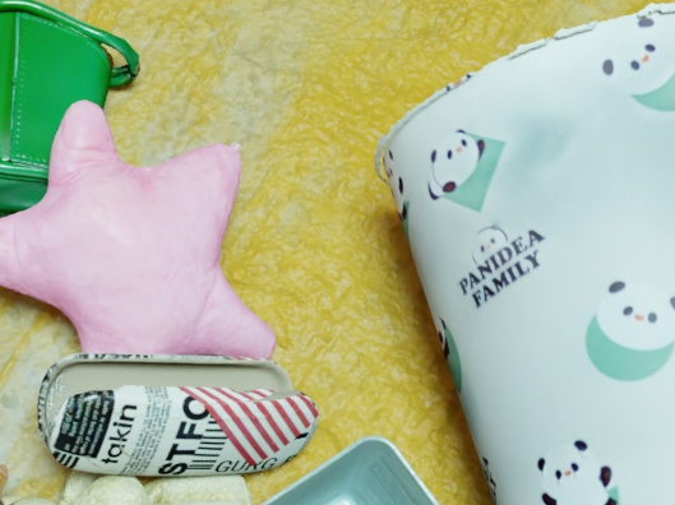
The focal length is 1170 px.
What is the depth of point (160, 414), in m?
0.65
